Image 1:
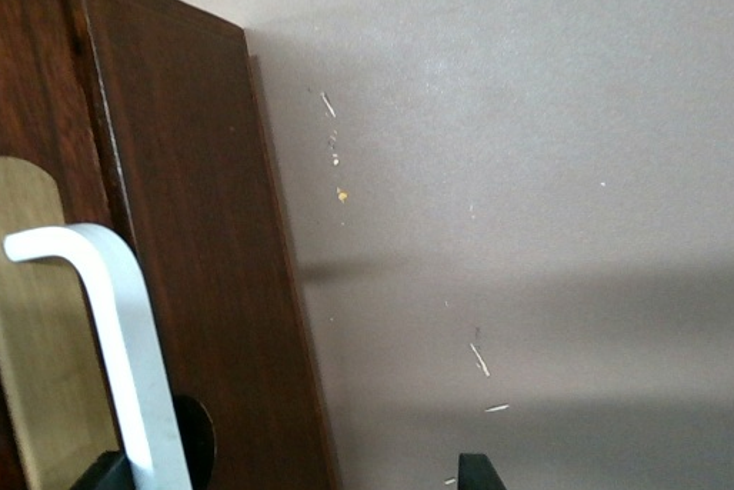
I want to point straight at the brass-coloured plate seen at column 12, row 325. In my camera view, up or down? up
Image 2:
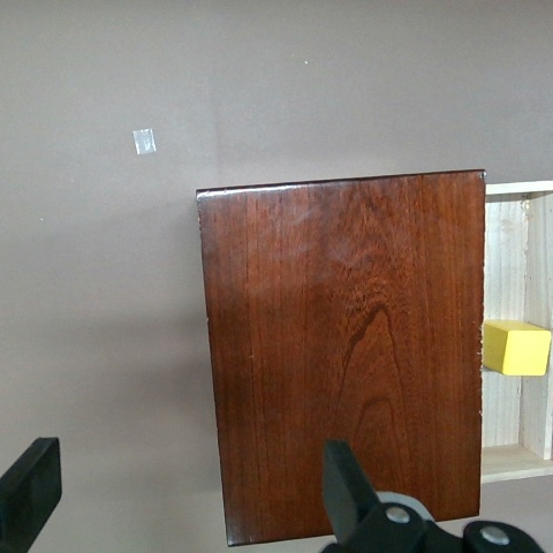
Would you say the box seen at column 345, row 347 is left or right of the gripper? right
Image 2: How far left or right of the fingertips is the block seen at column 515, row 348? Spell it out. thirty-two centimetres to the right
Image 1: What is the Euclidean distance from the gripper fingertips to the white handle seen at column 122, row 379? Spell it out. six centimetres
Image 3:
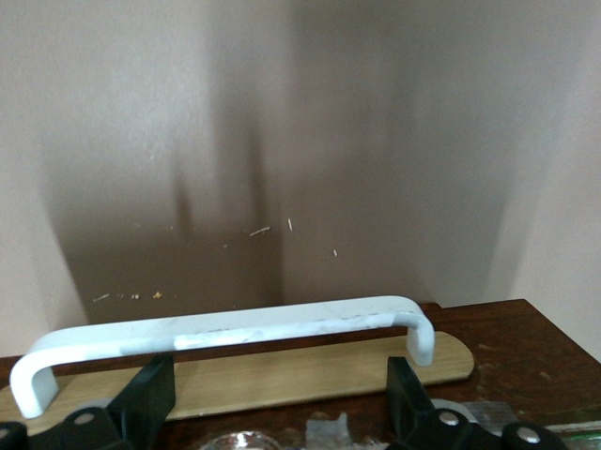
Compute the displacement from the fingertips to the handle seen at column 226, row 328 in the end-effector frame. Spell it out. two centimetres to the left, two centimetres up, one centimetre back
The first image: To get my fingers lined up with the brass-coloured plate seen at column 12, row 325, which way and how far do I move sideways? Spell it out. seven centimetres to the left
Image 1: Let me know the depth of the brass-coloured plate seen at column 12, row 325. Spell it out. fourteen centimetres
